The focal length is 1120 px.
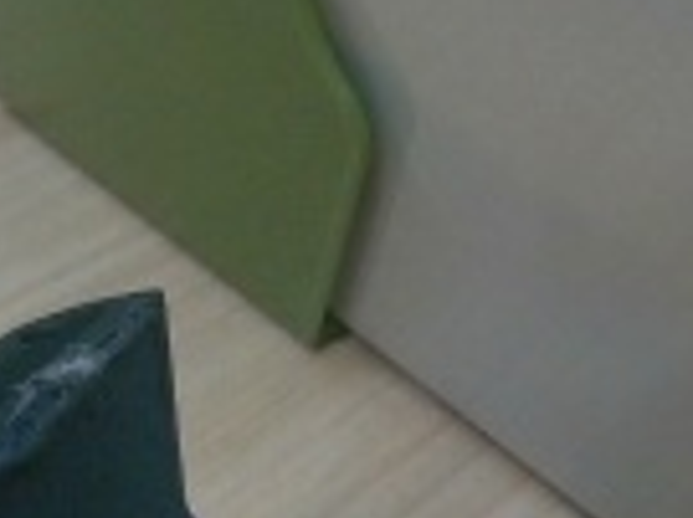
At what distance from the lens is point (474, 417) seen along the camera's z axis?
0.621ft

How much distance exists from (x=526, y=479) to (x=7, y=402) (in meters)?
0.119

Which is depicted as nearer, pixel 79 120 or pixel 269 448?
pixel 269 448

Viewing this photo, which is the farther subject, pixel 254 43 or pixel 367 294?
pixel 367 294

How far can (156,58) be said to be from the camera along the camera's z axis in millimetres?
193

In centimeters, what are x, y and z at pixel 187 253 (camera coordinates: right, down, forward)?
(-3.1, -0.1, 24.0)

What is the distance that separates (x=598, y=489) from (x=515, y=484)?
0.021m

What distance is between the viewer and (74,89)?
0.766 feet

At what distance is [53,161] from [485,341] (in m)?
0.136

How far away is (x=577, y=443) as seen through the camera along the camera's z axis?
0.543 ft

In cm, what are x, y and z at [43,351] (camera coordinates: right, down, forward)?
(-2.3, 0.7, 9.2)

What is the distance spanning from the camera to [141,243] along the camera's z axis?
24.5 centimetres

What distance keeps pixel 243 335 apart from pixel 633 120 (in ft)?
0.404

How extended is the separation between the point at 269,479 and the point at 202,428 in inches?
0.72

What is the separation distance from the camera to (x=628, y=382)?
0.476 ft

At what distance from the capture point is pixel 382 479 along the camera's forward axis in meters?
0.192

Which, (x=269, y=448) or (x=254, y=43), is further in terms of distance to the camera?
(x=269, y=448)

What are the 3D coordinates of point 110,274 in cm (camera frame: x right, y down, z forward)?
(-4.6, 0.4, 24.0)

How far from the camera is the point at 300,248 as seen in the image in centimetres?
19.0

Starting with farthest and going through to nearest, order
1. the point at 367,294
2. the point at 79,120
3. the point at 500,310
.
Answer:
the point at 79,120 → the point at 367,294 → the point at 500,310

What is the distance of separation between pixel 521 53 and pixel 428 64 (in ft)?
0.058

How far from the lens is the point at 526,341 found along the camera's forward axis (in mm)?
160

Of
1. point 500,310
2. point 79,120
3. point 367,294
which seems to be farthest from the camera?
point 79,120
